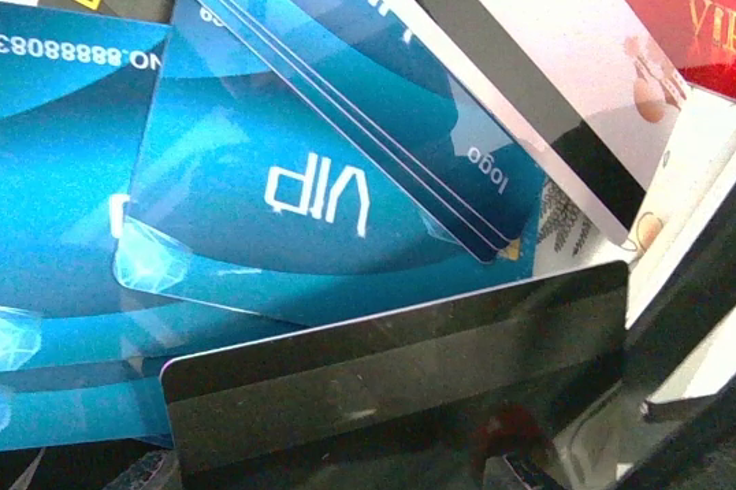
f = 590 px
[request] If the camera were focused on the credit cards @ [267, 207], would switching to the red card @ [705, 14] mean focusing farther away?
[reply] yes
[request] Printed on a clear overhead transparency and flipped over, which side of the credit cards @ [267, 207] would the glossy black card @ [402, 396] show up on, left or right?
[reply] left
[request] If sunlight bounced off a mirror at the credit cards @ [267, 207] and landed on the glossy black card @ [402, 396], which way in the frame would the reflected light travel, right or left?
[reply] right
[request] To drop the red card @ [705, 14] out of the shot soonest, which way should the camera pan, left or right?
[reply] left
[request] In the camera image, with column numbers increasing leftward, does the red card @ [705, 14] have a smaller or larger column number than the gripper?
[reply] smaller
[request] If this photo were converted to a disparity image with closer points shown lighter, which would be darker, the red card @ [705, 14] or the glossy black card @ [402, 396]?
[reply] the red card
